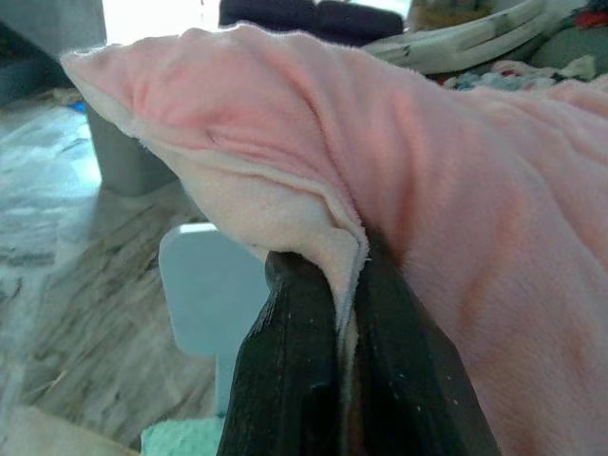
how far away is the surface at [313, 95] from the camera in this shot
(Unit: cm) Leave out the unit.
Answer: 10
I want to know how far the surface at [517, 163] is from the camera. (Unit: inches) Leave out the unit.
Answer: 4
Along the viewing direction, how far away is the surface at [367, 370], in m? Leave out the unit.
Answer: 0.06
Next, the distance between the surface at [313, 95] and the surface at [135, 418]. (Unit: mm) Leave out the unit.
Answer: 1056
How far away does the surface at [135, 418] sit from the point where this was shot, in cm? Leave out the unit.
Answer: 93
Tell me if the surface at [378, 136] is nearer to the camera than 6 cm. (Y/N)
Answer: N
